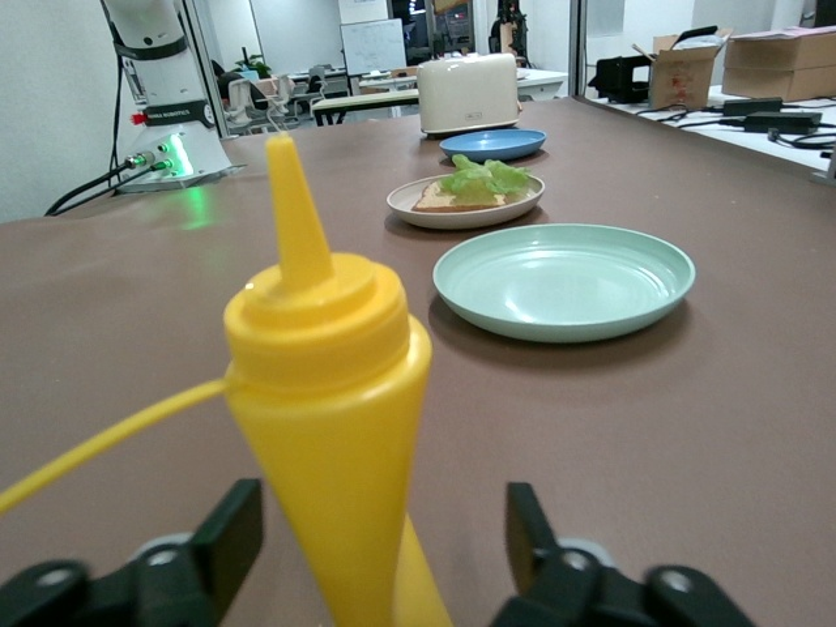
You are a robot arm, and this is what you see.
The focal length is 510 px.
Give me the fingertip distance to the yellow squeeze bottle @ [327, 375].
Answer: The yellow squeeze bottle @ [327, 375] is 8.6cm away.
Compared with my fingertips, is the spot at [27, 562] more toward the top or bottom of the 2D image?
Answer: The spot at [27, 562] is nearer the bottom of the 2D image than the fingertips.
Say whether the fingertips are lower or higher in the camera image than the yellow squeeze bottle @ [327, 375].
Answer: The fingertips are lower in the camera image.
